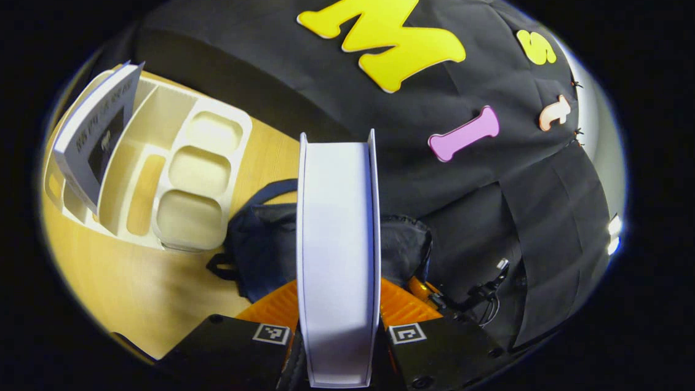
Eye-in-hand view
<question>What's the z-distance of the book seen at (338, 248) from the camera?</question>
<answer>9.8cm.</answer>
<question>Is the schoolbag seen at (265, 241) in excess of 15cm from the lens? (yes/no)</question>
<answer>Yes.</answer>
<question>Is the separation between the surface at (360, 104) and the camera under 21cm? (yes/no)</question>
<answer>No.</answer>
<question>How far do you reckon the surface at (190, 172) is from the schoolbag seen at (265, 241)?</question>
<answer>22.6cm.</answer>
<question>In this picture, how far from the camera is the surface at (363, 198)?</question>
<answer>10.7cm.</answer>
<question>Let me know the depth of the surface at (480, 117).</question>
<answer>46.0cm.</answer>
